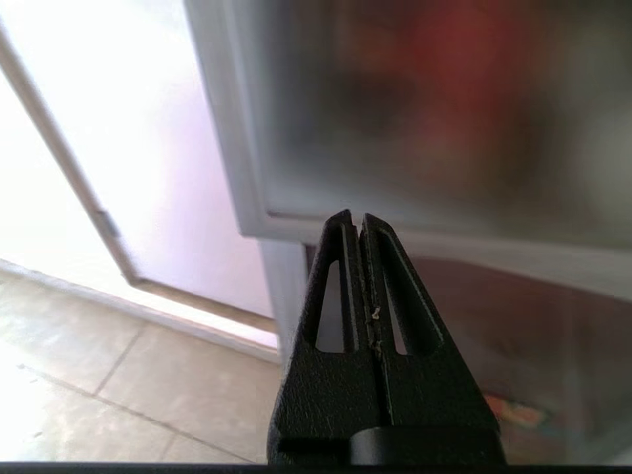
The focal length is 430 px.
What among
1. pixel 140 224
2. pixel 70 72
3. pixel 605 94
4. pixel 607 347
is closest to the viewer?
pixel 605 94

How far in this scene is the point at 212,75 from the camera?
31.0 centimetres

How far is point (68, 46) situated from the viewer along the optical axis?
0.782 metres

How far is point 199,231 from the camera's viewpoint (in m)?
1.054

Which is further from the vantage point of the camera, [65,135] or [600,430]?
[65,135]

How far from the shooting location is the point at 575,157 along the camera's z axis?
1.220 ft

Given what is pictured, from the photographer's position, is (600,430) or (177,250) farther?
(177,250)

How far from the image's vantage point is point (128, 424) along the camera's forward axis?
1.247m

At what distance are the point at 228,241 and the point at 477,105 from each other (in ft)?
2.523

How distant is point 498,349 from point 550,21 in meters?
0.439

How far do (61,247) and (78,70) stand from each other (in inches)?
28.23

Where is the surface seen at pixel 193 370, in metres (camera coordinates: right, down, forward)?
(-0.386, 0.421, 1.350)

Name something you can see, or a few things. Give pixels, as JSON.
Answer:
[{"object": "door", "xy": [425, 131]}]

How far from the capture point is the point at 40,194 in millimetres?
1152

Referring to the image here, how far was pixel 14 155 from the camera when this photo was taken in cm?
105.8

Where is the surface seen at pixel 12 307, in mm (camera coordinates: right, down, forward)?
(-1093, 252, 1541)

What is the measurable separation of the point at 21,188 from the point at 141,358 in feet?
2.013

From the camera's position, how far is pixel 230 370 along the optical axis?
1348 mm
